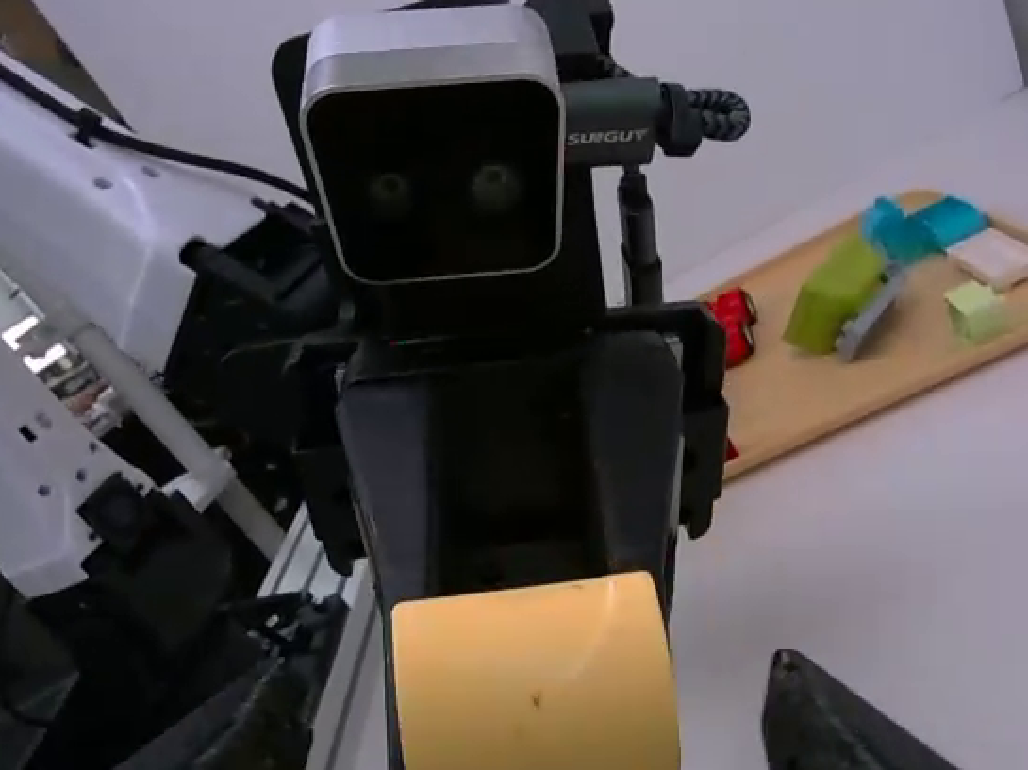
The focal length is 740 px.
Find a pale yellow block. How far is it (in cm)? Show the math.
Position in the image: (536, 697)
Edge pixels: (404, 750), (676, 716)
Size in the image = √((676 − 404)² + (750 − 716)²) = 274 px
True size ≈ 3.1 cm
Depth = focal length × true size / size in the image = 740 × 3.1 / 274 = 8.4 cm
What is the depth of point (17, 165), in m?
0.236
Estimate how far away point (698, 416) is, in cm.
17.7
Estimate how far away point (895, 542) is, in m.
0.362
